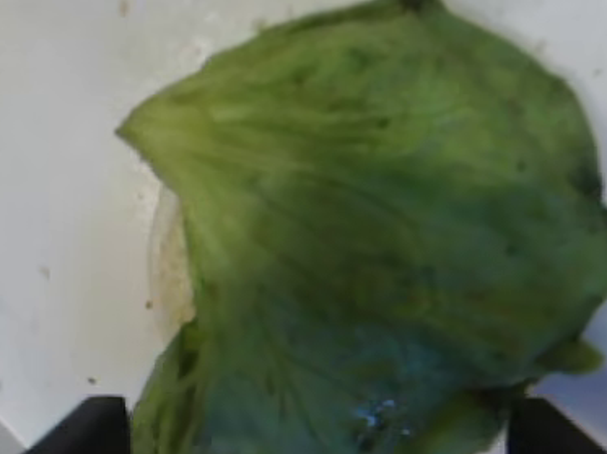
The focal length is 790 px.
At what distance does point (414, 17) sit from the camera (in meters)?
0.149

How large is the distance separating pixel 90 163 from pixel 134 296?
32 millimetres

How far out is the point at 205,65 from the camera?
0.536ft

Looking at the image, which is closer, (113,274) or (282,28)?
(282,28)

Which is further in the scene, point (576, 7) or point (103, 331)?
point (103, 331)

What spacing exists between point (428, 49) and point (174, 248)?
71 mm

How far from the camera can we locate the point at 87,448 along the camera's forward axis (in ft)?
0.325

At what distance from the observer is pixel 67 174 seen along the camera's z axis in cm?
18.0

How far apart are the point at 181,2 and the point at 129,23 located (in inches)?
0.49

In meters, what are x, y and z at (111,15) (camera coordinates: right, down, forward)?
(-0.040, -0.044, 0.168)

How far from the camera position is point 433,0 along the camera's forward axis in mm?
154

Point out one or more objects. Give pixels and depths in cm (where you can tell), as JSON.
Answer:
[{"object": "bun", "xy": [171, 264], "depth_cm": 17.9}, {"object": "lettuce", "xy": [397, 249]}]

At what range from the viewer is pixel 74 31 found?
0.559 ft

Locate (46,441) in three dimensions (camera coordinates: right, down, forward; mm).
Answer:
(-32, 27, 101)

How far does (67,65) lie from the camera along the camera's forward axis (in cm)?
17.3

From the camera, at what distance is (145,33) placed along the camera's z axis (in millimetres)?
168

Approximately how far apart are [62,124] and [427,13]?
8.3cm
